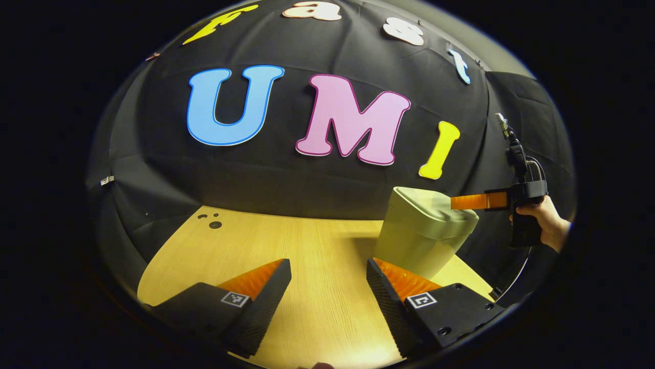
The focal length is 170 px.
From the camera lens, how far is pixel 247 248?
43.0 centimetres

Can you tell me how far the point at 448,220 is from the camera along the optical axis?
9.87 inches

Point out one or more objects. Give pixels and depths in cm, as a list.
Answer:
- pale green desktop bin (422,233): 27.5 cm
- wooden table (286,241): 51.0 cm

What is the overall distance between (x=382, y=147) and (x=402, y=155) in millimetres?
98

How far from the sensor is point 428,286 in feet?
0.262

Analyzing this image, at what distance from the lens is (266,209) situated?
1.944ft

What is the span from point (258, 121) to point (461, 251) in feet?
3.535

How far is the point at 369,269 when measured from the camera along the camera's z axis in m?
0.135

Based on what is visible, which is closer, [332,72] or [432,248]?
[432,248]

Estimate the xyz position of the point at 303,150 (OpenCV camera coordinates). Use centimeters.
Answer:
(-7.8, -13.3, 49.3)

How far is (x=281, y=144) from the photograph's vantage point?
47.2 centimetres

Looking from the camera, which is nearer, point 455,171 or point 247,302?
point 247,302

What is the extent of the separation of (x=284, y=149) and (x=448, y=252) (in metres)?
0.570

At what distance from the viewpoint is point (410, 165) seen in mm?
584

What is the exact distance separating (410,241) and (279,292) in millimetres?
296

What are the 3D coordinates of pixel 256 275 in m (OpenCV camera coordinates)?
(-0.057, 0.078, 0.103)

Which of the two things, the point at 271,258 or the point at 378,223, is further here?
the point at 378,223

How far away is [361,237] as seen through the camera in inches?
23.51
